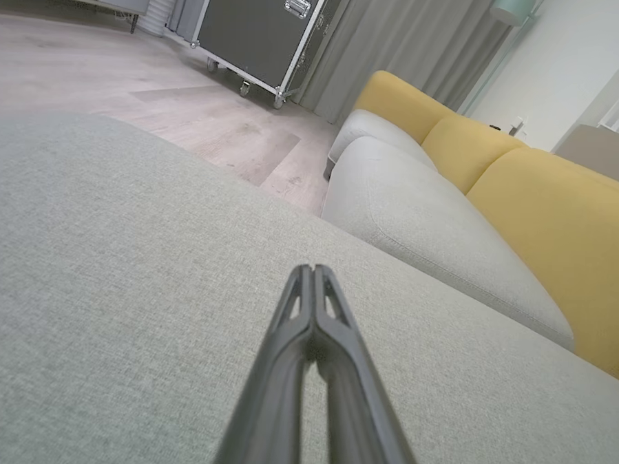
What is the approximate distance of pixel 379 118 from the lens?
7.739 feet

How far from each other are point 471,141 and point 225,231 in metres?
1.902

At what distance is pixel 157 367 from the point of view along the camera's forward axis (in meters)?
0.166

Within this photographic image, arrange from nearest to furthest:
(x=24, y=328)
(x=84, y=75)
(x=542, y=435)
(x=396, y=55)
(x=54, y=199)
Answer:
(x=24, y=328) → (x=54, y=199) → (x=542, y=435) → (x=84, y=75) → (x=396, y=55)

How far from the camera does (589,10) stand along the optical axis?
201.5 cm

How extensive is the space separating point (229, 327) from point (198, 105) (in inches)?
73.59

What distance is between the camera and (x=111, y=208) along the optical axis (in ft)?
0.817

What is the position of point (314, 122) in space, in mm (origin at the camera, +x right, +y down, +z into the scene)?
(42, -989, 3083)

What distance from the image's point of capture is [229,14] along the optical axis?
7.487ft

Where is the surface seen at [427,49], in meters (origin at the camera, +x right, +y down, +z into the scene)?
(1.105, -1.721, 3.212)

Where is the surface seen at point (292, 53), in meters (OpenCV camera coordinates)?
(-0.114, -1.220, 2.343)

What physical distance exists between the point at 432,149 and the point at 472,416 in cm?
235.2

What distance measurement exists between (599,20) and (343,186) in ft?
6.728

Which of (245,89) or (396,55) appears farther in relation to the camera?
(396,55)

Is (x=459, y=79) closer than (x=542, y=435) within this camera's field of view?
No

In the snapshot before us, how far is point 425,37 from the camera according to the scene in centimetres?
317.3

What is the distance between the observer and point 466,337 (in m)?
0.336

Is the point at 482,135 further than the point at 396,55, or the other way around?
the point at 396,55

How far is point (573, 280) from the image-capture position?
2.736 feet

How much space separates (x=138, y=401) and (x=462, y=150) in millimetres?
2052

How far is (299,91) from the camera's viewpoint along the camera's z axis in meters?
3.448

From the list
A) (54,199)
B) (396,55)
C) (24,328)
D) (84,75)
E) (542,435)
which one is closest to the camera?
(24,328)

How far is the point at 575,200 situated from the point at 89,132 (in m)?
1.196
